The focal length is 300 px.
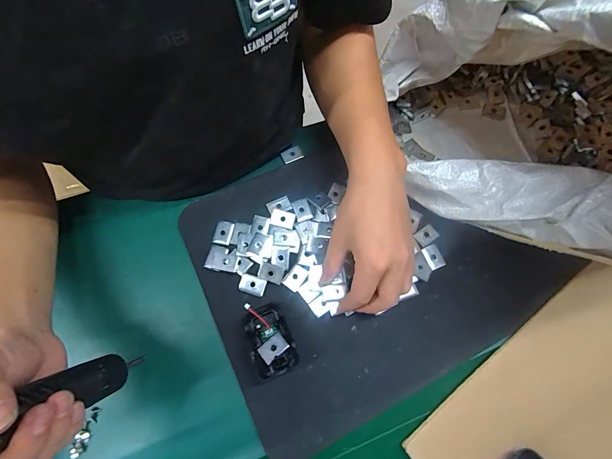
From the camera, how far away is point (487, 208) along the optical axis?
0.32 metres

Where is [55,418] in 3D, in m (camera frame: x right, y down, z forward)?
(-0.164, 0.124, 0.199)

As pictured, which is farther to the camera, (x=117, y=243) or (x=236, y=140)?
(x=117, y=243)

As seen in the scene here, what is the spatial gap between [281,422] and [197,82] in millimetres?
314

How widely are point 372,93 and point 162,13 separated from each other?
0.642ft

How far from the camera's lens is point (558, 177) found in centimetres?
28.6

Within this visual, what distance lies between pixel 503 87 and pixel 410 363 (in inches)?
16.06

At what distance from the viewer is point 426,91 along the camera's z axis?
0.42m

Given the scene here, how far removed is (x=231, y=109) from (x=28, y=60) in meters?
0.13

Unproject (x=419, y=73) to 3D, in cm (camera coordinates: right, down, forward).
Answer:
(13.7, -18.8, 36.6)

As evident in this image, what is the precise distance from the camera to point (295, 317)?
0.34 metres

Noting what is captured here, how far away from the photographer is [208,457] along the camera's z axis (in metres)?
0.30

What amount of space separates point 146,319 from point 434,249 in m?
0.35

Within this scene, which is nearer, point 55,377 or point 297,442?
point 55,377

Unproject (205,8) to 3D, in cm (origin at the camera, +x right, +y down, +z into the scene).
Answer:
(-6.0, -13.2, 18.1)

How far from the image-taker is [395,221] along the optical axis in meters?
0.27

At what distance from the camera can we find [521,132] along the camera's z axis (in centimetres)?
42.8

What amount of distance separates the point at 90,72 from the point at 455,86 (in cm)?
44.5

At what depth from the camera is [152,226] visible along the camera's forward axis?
0.37 m

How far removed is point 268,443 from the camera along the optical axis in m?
0.29

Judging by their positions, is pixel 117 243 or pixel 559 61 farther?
pixel 559 61

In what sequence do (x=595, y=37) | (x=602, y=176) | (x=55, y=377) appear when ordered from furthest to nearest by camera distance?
(x=602, y=176), (x=55, y=377), (x=595, y=37)

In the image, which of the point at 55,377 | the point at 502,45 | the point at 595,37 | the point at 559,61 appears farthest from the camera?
the point at 559,61
